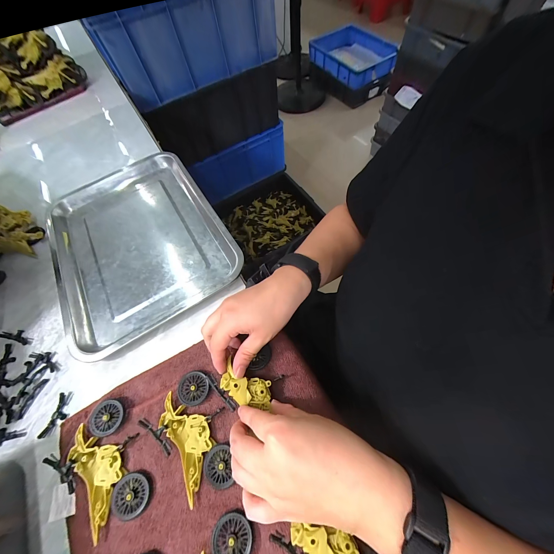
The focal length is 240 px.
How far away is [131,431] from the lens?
27.5 cm

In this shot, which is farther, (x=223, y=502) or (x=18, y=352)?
(x=18, y=352)

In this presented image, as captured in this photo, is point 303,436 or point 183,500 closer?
point 303,436

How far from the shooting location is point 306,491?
0.171 meters

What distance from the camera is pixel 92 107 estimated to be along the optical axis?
658 millimetres

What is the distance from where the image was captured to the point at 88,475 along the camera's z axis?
254 mm

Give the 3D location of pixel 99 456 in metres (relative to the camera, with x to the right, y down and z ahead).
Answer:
(-0.196, 0.198, 0.259)

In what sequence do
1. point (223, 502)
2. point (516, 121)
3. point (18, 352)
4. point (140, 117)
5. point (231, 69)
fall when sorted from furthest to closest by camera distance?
1. point (231, 69)
2. point (140, 117)
3. point (18, 352)
4. point (223, 502)
5. point (516, 121)

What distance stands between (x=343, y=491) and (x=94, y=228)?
525mm

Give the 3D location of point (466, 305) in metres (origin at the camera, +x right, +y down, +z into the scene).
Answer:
(0.133, 0.020, 0.165)

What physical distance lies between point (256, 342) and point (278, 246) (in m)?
0.845

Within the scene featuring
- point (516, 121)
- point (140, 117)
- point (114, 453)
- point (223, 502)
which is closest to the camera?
point (516, 121)

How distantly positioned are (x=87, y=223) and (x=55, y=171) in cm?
18.5

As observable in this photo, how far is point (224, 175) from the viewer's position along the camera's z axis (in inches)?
41.48

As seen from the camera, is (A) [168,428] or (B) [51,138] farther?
(B) [51,138]

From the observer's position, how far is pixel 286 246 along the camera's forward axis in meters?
1.075

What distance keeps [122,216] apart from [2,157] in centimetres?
40.7

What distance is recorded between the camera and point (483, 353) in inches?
6.01

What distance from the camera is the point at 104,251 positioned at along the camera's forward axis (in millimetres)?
407

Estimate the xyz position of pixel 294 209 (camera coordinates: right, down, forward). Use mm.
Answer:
(85, -337, 1171)

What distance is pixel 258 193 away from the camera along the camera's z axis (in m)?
1.247

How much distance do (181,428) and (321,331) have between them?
0.254m

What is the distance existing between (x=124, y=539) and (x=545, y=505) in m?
0.347
